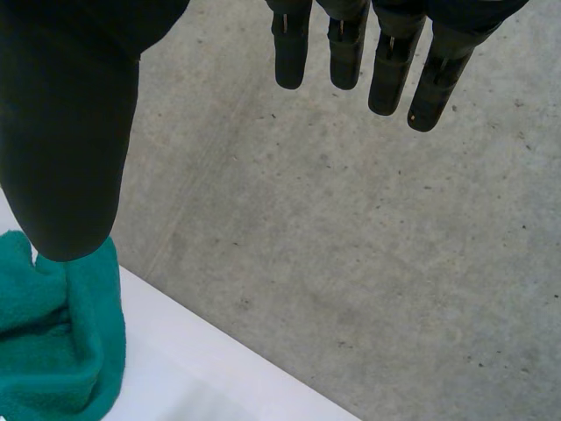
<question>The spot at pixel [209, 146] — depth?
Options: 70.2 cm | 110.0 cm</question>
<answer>70.2 cm</answer>
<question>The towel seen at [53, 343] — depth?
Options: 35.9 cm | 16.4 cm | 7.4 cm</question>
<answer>35.9 cm</answer>
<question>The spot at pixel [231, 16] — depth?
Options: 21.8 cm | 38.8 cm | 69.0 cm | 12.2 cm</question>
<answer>69.0 cm</answer>
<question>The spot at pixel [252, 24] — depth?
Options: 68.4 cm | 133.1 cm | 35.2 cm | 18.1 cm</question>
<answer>68.4 cm</answer>
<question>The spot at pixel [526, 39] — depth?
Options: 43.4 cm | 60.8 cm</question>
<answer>60.8 cm</answer>
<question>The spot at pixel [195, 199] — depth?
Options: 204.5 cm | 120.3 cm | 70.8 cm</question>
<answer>70.8 cm</answer>
